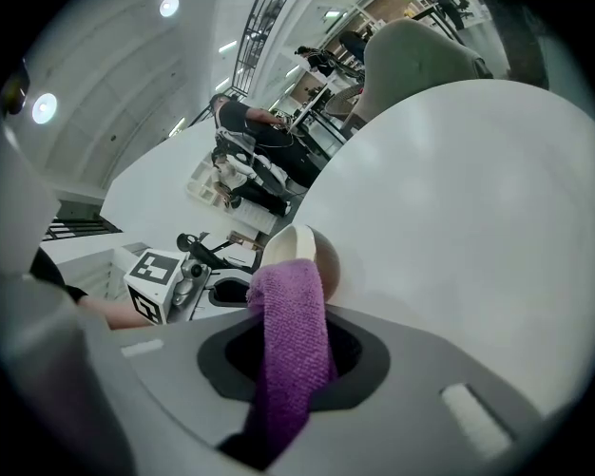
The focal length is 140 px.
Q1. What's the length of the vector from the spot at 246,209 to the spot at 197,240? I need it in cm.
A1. About 165.7 cm, straight-line.

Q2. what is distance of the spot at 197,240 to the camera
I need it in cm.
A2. About 124.4 cm from the camera.

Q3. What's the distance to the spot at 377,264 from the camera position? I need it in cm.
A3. Around 14.1 cm.

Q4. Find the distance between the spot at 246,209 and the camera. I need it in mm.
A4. Depth: 2787 mm.

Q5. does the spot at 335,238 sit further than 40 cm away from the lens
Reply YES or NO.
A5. NO.

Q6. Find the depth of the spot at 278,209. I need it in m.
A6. The camera is 2.672 m from the spot at 278,209.

